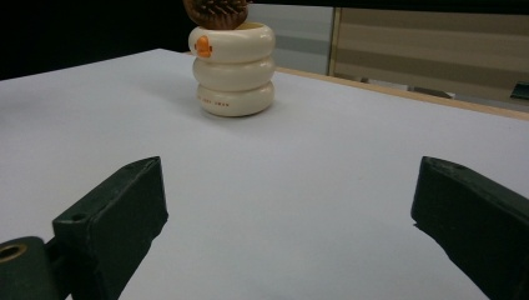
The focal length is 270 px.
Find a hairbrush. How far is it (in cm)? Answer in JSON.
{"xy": [218, 15], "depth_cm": 31.0}
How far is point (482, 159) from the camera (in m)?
0.254
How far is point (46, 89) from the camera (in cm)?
43.2
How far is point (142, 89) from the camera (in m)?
0.430
